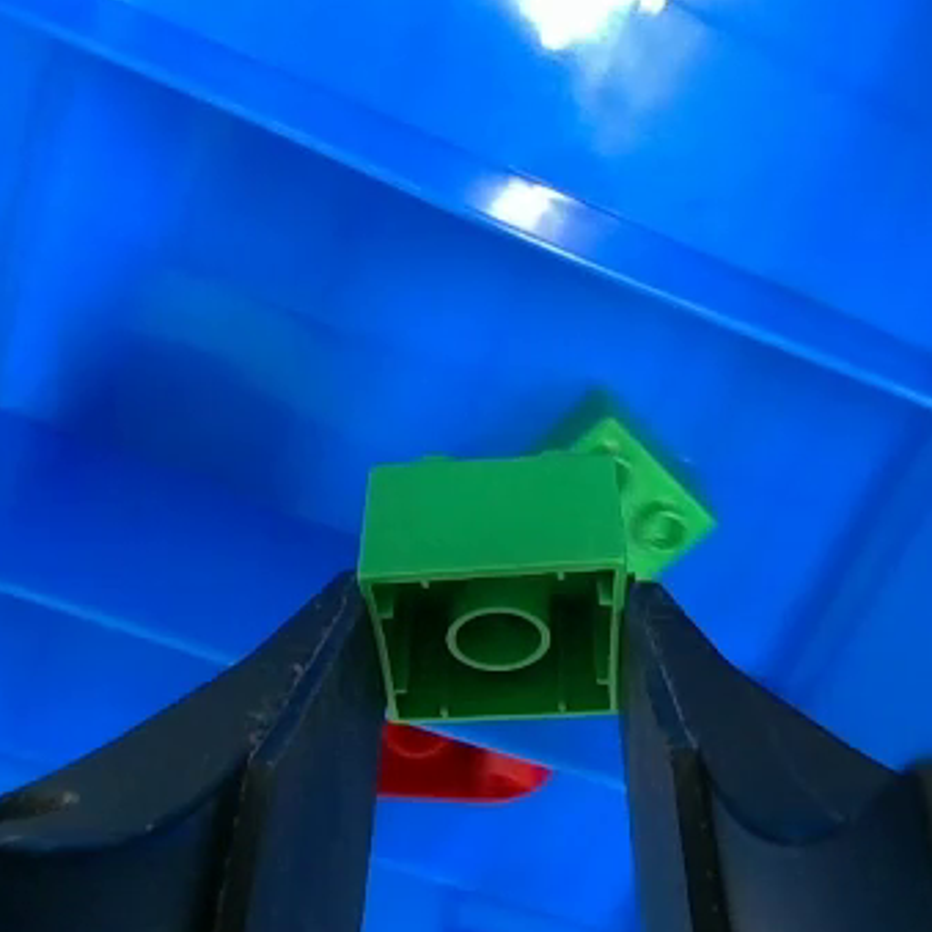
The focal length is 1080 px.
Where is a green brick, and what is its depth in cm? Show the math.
Position in the image: (490, 559)
Endpoints: (364, 591), (625, 583)
Apparent size = √((625 - 364)² + (591 - 583)²) = 261 px
Actual size ≈ 3.1 cm
Depth = focal length × actual size / apparent size = 1080 × 3.1 / 261 = 12.8 cm
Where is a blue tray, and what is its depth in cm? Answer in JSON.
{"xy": [215, 158], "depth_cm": 19.9}
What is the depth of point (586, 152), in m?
0.20
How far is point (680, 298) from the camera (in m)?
0.16
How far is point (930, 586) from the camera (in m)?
0.20
